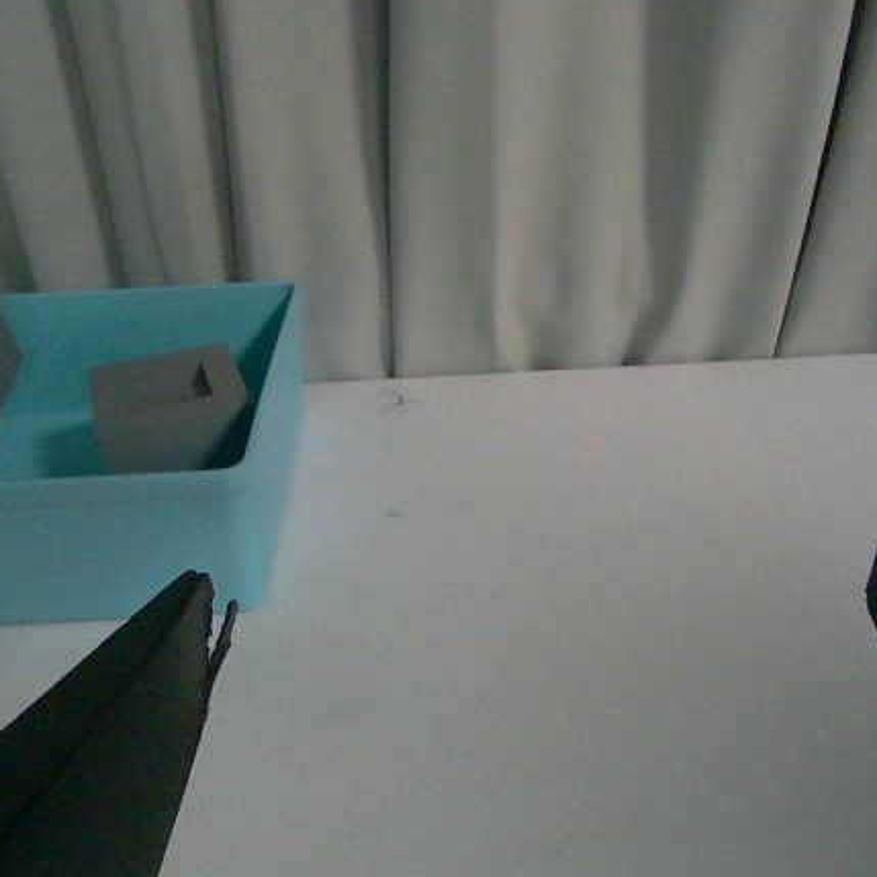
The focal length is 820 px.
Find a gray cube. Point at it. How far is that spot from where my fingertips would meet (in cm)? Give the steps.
Where the fingertips would meet: at (506, 579), depth: about 10.0 cm
Gray cube: at (166, 407), depth: about 47.8 cm
Ahead = object depth - fingertip depth = 47.8 - 10.0 = 37.8 cm
Right of the fingertips: about -17.0 cm
Down from the fingertips: about -1.6 cm
Straight-line distance = sqrt(ahead^2 + right^2 + down^2) = sqrt(37.8^2 + (-17.0)^2 + (-1.6)^2) = 41.5 cm
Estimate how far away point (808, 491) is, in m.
0.536
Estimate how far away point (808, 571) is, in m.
0.473
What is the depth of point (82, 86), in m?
0.540
